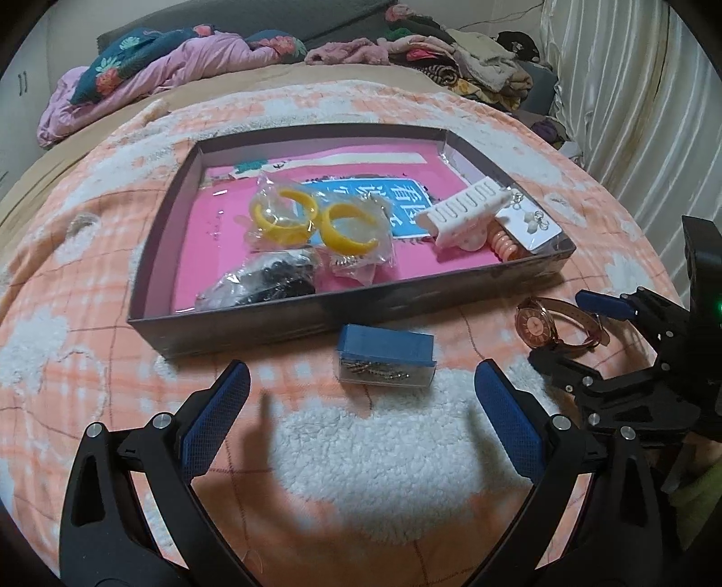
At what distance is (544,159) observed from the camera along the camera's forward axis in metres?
0.406

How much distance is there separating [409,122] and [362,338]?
44.1cm

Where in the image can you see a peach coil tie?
(508, 246)

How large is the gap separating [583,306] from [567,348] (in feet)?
0.203

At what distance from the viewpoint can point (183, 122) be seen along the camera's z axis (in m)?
0.380

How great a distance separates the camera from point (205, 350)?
13.1cm

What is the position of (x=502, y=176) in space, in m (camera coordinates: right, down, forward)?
(0.147, -0.114, 0.243)

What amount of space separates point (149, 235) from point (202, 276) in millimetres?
47

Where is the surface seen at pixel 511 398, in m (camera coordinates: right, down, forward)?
(0.053, 0.039, 0.081)

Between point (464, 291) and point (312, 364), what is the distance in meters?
0.097

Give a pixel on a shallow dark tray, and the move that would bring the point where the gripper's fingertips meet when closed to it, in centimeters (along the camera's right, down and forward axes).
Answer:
[316, 312], offset (-2.0, -2.3, -0.1)

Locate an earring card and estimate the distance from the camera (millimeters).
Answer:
(535, 228), 184 millimeters

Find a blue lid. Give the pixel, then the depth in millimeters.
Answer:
[386,357], 116 millimeters

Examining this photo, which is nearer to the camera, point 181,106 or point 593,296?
point 593,296

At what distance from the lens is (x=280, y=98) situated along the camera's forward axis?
0.476 m

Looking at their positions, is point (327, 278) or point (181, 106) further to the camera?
point (181, 106)

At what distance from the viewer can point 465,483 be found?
109 mm

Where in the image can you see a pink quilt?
(181, 59)

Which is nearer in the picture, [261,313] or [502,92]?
[261,313]

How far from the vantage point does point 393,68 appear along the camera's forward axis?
3.362 ft

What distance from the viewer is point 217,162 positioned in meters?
0.251

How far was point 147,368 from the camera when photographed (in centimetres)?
12.1

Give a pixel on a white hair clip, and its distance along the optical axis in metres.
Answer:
(460,212), 0.181 metres
